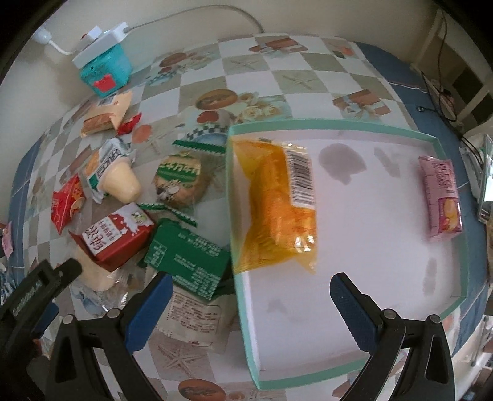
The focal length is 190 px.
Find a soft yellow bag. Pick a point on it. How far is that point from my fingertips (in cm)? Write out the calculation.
Where the fingertips would meet: pixel (251, 269), depth ≈ 12.9 cm
Soft yellow bag: pixel (281, 233), depth ≈ 12.2 cm
Forward = object depth − fingertip depth = 12.2 − 12.9 = -0.7 cm
Right of the fingertips ≈ 1.9 cm
Down from the fingertips ≈ -2.6 cm
Straight-line distance = √(forward² + right² + down²) = √((-0.7)² + 1.9² + (-2.6)²) = 3.3 cm
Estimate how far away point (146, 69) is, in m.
0.235
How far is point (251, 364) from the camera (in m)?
0.115
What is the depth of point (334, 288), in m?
0.097
